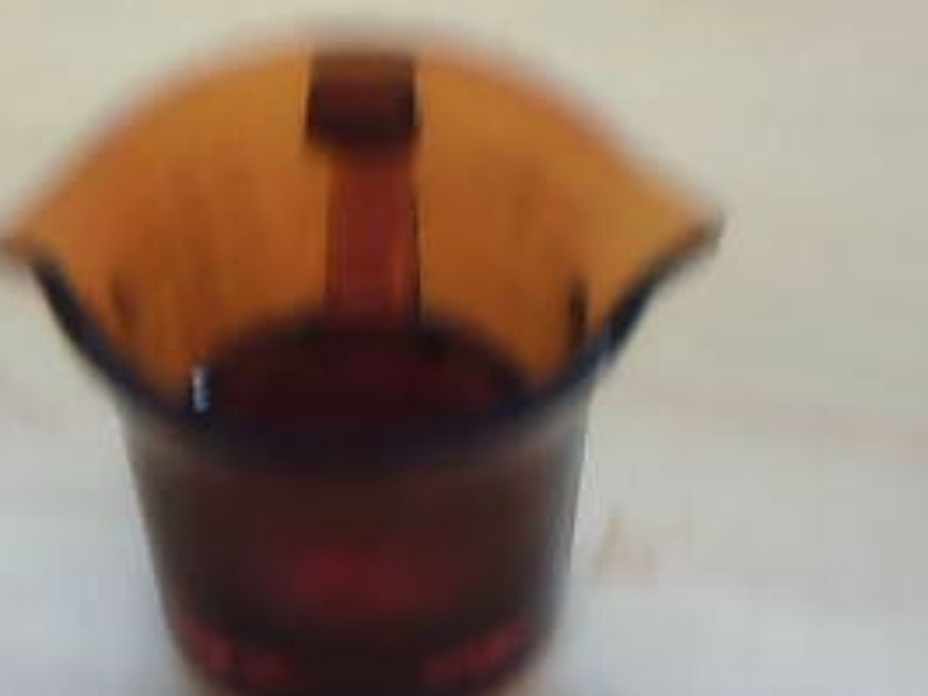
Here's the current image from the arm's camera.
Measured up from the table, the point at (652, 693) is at 0 millimetres.
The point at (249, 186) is 47 millimetres above the table.
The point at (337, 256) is 35 millimetres above the table.
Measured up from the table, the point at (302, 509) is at 46 millimetres.
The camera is 170 millimetres above the table.
